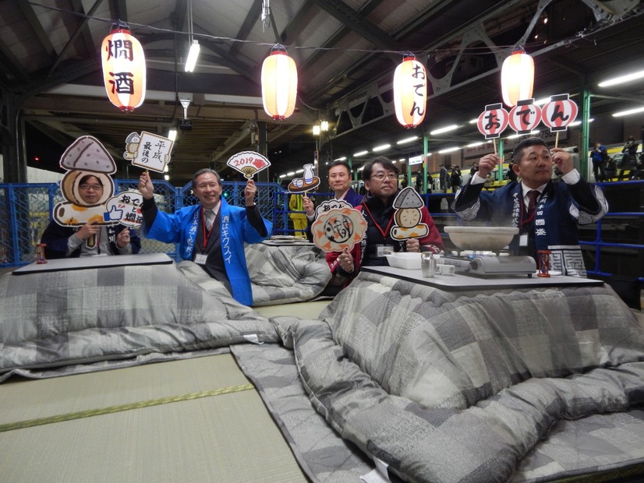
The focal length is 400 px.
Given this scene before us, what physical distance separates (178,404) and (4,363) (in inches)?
38.9

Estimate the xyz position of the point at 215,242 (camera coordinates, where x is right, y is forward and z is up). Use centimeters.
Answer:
(-87, 323, -1)

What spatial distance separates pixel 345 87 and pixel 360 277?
8.48 meters

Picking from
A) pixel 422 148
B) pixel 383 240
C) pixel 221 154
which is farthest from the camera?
pixel 221 154

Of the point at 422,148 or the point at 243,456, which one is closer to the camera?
the point at 243,456

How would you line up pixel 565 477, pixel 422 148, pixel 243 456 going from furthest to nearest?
1. pixel 422 148
2. pixel 243 456
3. pixel 565 477

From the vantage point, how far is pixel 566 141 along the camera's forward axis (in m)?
11.6

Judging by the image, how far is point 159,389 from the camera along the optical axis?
180 cm

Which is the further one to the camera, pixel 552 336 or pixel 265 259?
pixel 265 259

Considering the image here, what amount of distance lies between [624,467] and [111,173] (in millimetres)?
3068

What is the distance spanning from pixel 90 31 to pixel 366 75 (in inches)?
222

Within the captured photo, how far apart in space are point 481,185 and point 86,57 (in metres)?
9.43

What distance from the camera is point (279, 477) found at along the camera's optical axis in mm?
1190

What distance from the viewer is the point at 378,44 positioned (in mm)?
7180

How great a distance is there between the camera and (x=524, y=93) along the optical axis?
556 cm

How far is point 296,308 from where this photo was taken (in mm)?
3912

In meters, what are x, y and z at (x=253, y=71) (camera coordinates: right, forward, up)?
(-1.71, 9.77, 4.21)

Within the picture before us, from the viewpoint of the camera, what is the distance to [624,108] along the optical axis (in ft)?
28.1

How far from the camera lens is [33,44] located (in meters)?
7.16

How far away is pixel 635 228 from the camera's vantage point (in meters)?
5.93

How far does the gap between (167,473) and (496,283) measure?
4.45 ft

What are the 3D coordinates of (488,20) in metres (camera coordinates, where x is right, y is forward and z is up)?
(2.57, 6.10, 3.41)

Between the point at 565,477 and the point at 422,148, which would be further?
the point at 422,148
